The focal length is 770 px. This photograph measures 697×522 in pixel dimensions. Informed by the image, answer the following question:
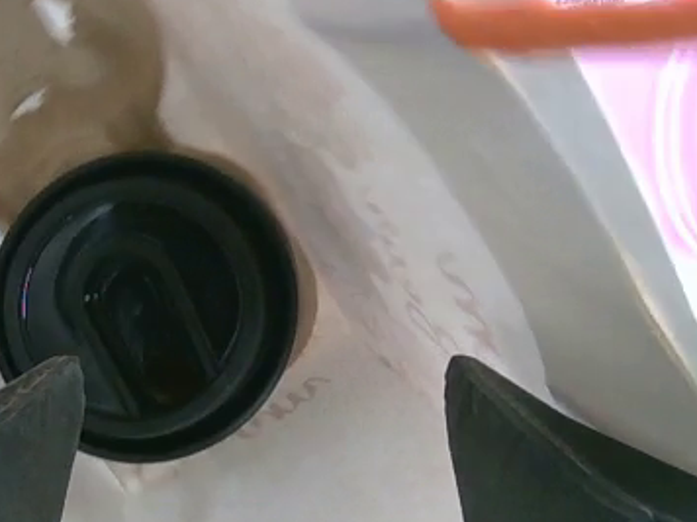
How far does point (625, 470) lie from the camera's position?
0.094 metres

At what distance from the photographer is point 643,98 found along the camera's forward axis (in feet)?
0.899

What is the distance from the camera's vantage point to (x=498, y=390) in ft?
0.413

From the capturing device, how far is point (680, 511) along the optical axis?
0.081 meters

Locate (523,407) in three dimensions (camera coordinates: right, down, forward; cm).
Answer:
(2.6, 2.2, 11.7)

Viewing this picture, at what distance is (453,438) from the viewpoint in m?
0.145

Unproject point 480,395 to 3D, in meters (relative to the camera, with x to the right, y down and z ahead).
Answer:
(0.021, 0.022, 0.129)

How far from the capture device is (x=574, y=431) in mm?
108

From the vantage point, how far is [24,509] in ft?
0.366

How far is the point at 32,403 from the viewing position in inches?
4.57

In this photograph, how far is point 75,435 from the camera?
14.3cm

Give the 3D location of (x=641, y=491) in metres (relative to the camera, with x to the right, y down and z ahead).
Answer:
(0.032, 0.025, 0.087)
